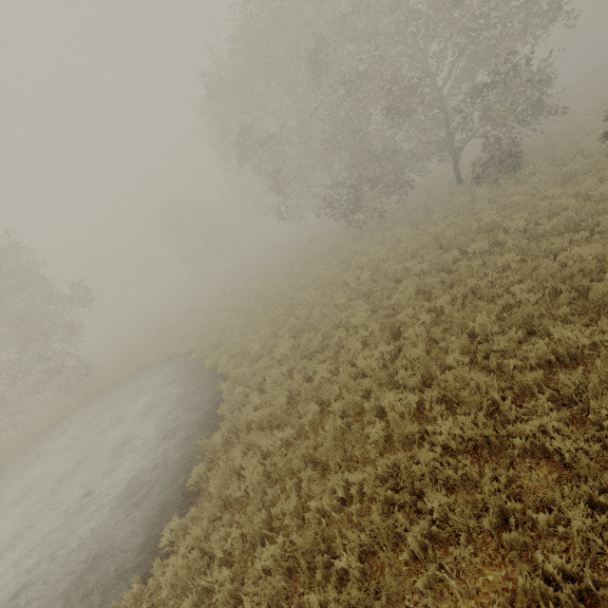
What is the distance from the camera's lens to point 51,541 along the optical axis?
8367 mm

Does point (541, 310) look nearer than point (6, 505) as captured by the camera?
Yes

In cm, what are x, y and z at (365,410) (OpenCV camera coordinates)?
(140, 243, 693)

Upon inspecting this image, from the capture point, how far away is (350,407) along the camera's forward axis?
6918mm

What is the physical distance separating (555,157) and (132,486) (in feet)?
76.2

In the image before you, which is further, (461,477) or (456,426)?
(456,426)

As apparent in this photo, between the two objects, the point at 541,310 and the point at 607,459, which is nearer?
the point at 607,459

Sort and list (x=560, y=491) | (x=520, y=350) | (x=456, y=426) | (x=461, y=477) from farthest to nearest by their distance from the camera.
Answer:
1. (x=520, y=350)
2. (x=456, y=426)
3. (x=461, y=477)
4. (x=560, y=491)

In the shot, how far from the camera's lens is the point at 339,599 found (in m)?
3.90

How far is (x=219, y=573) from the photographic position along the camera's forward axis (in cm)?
503

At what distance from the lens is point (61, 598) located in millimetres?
6457

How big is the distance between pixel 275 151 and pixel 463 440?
21625mm

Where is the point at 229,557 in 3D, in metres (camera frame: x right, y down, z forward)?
(-1.32, 4.47, 5.37)

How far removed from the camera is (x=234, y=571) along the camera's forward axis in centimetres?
502

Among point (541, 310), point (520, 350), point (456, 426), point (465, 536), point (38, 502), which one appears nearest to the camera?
point (465, 536)

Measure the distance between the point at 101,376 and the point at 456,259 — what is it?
77.0ft

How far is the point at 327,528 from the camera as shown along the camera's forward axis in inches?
183

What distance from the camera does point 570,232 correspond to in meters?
9.00

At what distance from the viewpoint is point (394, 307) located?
10453 millimetres

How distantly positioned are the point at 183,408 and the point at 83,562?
197 inches

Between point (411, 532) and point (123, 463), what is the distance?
10.1 m

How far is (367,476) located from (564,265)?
719 cm

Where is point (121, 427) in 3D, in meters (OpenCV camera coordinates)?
(-7.81, 5.29, 12.98)
